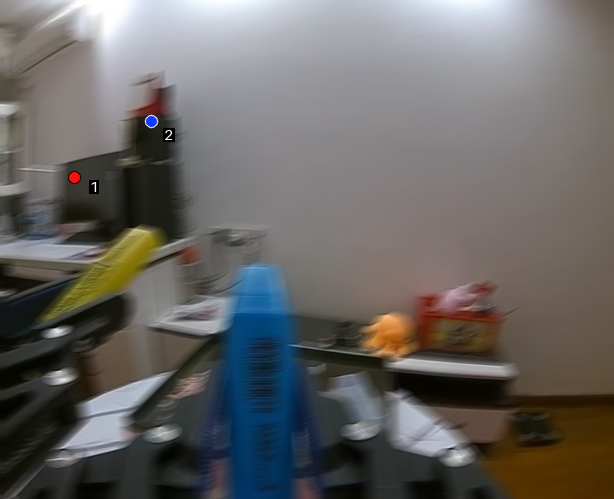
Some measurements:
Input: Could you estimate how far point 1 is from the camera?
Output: 1.426 m
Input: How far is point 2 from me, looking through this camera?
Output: 1.188 m
